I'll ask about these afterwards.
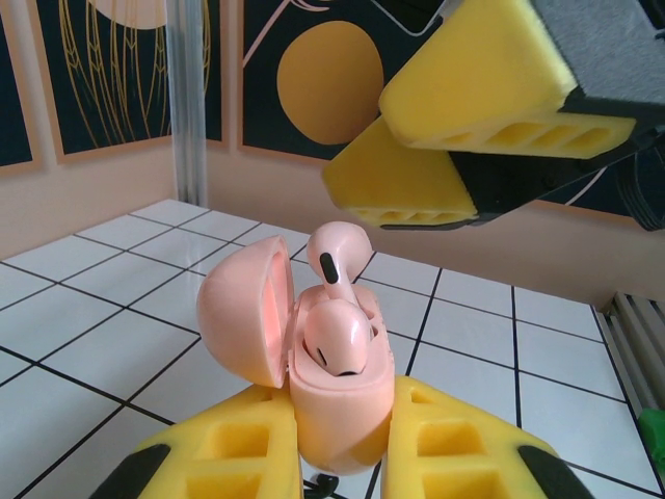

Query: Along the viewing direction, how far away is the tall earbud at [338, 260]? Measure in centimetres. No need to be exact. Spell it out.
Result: Ten centimetres
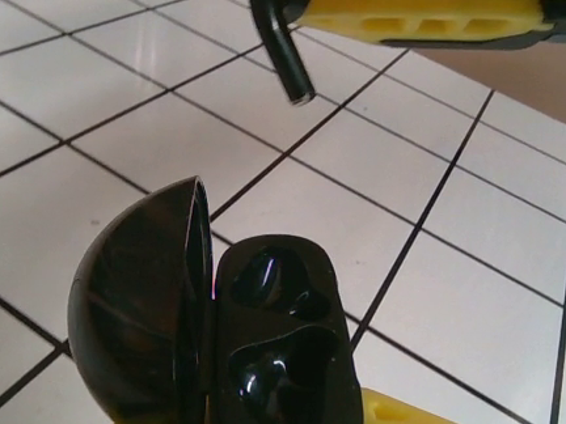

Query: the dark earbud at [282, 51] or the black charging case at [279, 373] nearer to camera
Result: The black charging case
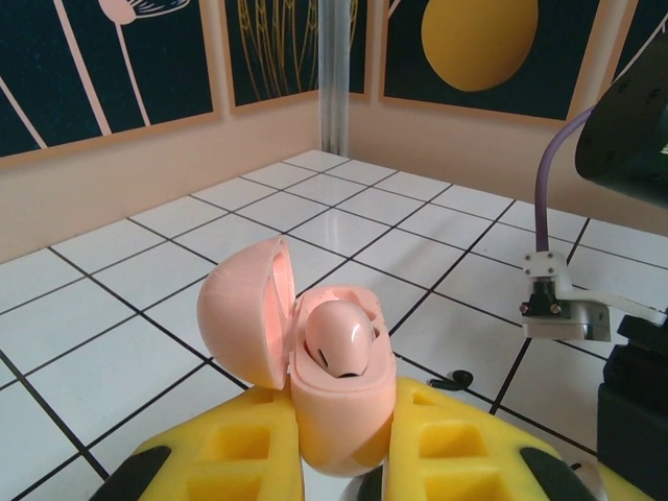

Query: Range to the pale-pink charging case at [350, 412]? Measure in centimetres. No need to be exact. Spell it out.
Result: Seven centimetres
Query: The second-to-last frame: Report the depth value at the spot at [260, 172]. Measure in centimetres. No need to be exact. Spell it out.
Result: Thirty-three centimetres
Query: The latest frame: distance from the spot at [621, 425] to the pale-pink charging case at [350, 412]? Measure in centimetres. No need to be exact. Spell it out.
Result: Nineteen centimetres
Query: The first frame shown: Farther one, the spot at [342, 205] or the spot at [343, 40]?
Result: The spot at [343, 40]
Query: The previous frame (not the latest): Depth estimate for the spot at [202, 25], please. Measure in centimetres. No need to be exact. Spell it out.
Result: Forty-eight centimetres
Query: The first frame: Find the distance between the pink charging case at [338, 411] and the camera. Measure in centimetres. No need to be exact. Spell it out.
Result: Seven centimetres
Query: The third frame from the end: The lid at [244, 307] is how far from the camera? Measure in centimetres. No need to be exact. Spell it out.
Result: Seven centimetres
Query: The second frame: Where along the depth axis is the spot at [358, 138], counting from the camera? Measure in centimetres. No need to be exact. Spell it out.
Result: Forty centimetres
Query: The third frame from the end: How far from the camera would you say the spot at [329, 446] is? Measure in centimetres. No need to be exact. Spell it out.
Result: Seven centimetres
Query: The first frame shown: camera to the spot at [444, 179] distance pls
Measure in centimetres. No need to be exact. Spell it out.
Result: Sixteen centimetres
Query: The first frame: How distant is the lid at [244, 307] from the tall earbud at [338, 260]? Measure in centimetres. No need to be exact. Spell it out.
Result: Three centimetres
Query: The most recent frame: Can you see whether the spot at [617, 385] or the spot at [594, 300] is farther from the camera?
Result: The spot at [594, 300]
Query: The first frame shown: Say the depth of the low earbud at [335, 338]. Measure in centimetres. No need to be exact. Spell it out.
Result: Seven centimetres
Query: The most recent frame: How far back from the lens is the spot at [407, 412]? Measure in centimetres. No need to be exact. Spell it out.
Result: Seven centimetres
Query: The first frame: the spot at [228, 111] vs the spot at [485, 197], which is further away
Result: The spot at [228, 111]
